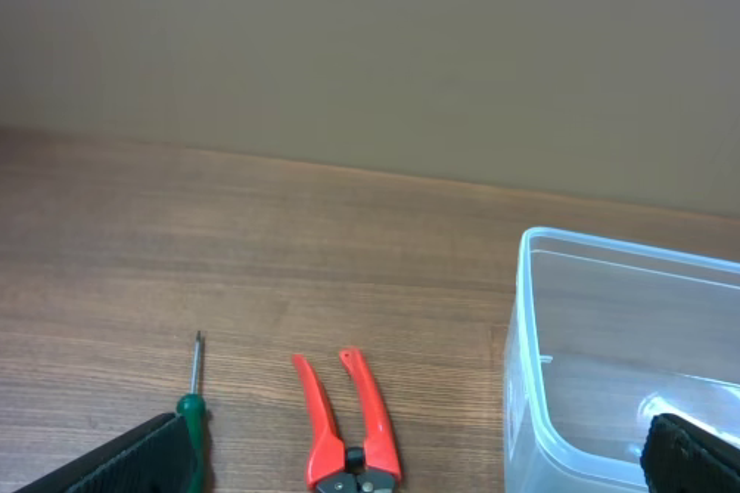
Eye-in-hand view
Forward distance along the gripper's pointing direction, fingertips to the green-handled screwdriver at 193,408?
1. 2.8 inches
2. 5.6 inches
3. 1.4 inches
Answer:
2
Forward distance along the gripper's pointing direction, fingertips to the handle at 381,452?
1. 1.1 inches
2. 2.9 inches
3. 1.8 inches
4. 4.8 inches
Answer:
4
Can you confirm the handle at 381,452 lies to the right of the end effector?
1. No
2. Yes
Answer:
1
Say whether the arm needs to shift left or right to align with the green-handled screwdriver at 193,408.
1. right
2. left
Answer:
2
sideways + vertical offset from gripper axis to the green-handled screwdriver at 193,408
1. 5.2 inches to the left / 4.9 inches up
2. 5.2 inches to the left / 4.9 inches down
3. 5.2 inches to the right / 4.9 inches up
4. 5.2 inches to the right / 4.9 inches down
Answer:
2
